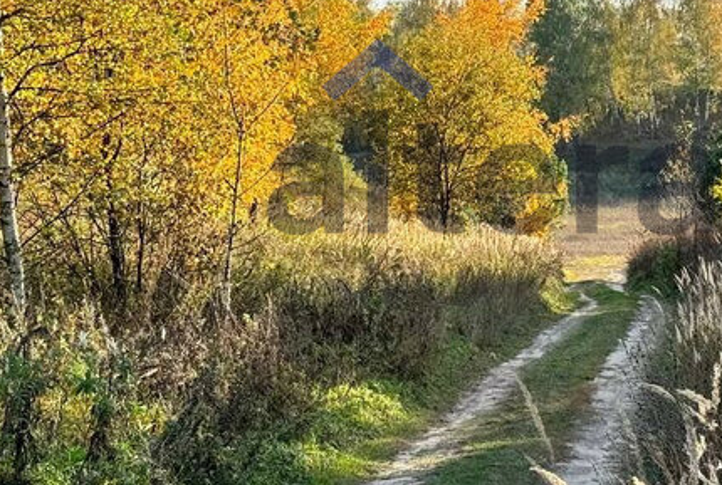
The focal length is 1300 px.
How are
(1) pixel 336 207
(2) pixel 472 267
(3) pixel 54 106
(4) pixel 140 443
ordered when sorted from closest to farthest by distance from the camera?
(4) pixel 140 443 < (3) pixel 54 106 < (2) pixel 472 267 < (1) pixel 336 207

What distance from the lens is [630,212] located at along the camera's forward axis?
220ft

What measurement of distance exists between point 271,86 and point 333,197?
1846 cm

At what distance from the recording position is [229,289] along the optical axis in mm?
15564

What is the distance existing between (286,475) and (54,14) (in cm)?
473

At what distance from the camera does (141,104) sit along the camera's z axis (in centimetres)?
1308

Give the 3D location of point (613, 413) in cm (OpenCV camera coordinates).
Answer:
(286, 194, 1451)

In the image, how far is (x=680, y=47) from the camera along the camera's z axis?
7396 centimetres

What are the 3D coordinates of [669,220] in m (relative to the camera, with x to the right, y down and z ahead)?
(10.21, -0.73, 42.27)

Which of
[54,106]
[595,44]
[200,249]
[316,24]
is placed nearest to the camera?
[54,106]

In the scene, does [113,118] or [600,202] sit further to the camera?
[600,202]

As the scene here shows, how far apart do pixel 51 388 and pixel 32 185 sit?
3.57 metres

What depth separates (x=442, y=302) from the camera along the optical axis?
69.4ft

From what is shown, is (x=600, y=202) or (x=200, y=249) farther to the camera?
(x=600, y=202)

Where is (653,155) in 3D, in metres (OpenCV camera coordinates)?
(17.01, -5.08, 74.08)

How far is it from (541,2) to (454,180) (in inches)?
353

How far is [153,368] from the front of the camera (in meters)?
11.4

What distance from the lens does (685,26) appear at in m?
76.1

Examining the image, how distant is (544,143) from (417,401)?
23.8m

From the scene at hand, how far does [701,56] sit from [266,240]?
59.9 metres

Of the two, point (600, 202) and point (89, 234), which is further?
point (600, 202)

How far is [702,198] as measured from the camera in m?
39.9

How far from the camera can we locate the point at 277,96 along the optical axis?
1561 cm
